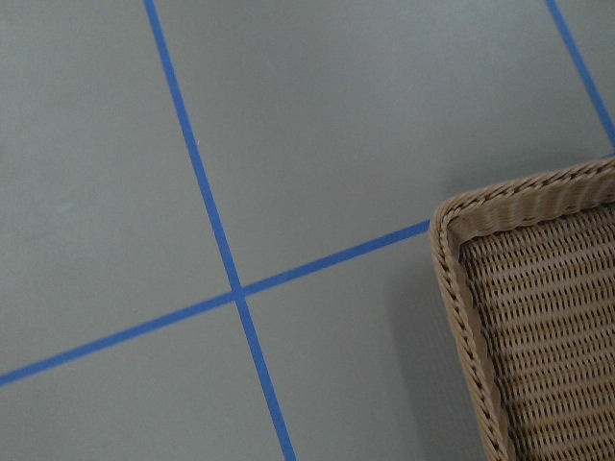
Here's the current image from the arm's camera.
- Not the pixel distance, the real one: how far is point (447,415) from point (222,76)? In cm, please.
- 40.3 cm
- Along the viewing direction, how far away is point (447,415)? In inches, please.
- 16.1 in
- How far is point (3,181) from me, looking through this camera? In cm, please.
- 46.5 cm
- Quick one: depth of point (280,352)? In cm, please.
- 42.5 cm
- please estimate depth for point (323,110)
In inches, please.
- 18.1 in
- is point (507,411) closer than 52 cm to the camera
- yes
